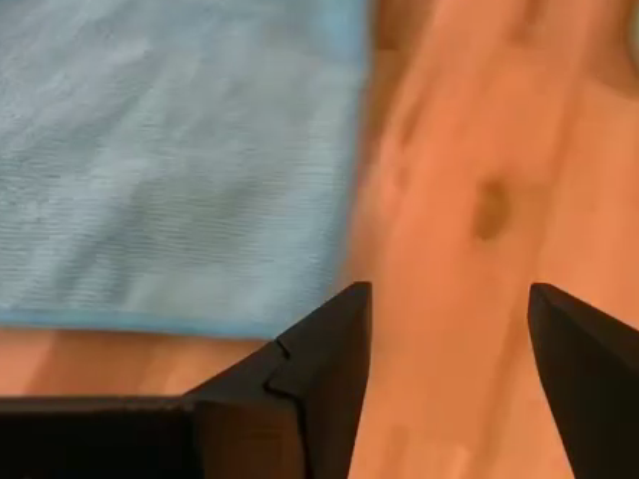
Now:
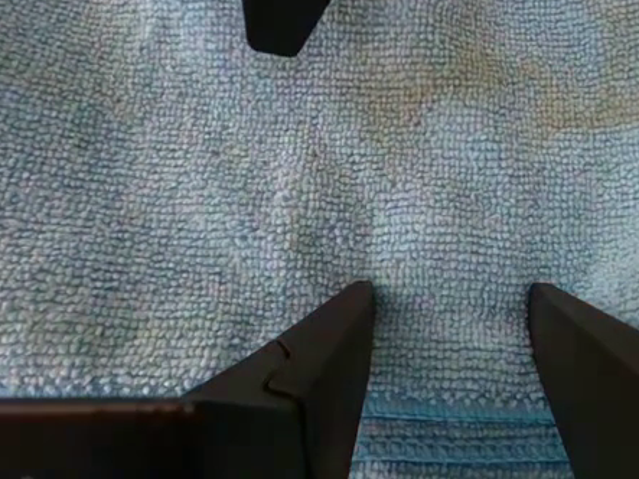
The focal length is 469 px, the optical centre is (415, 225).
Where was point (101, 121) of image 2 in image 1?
out of view
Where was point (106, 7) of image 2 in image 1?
out of view
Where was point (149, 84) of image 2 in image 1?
out of view
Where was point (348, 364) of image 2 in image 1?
on the gripper
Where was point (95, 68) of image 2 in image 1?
out of view
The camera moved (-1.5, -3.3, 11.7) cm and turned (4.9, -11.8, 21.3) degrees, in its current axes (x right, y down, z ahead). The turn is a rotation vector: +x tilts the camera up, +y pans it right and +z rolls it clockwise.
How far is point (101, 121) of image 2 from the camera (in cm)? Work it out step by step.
In image 1: out of view, so can't triangulate
Estimated depth ≈ 12.6 cm
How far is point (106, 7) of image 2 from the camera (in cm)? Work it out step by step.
In image 1: out of view, so can't triangulate
Estimated depth ≈ 13.6 cm
